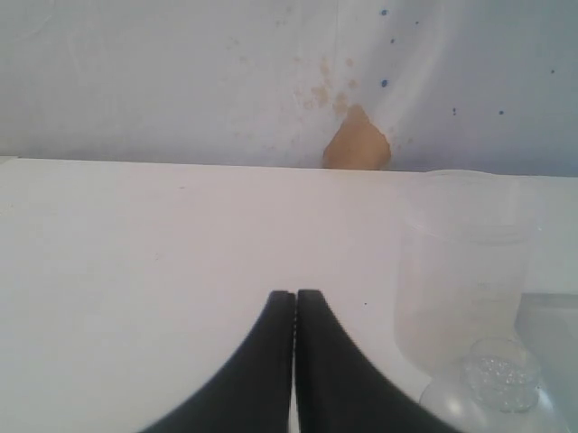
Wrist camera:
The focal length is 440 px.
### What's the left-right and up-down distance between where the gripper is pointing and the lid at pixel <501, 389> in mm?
right 128, down 133

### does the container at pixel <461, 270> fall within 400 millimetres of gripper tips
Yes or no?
Yes.

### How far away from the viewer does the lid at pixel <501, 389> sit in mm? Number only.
272

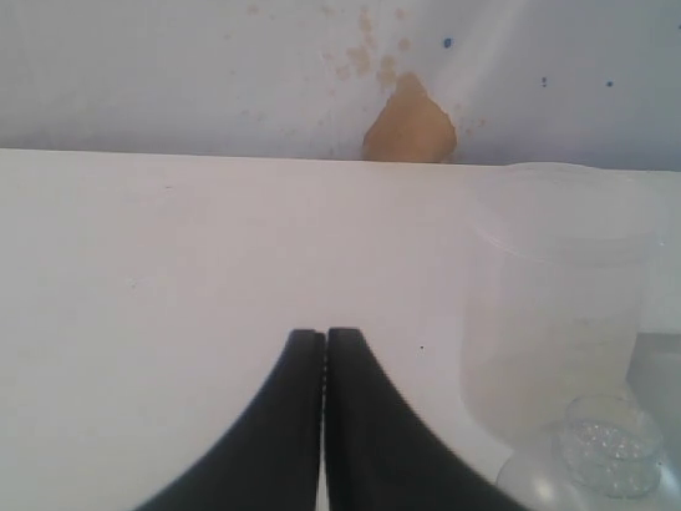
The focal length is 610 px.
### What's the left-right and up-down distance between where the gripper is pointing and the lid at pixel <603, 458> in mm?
right 127, down 132

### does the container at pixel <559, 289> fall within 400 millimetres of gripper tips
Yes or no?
Yes.

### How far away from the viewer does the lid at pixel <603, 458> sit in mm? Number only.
275

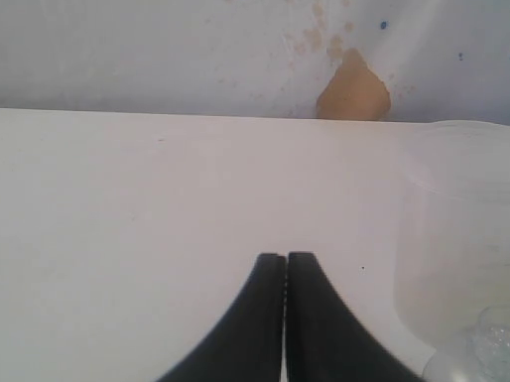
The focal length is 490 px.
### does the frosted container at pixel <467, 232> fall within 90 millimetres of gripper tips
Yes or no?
No.

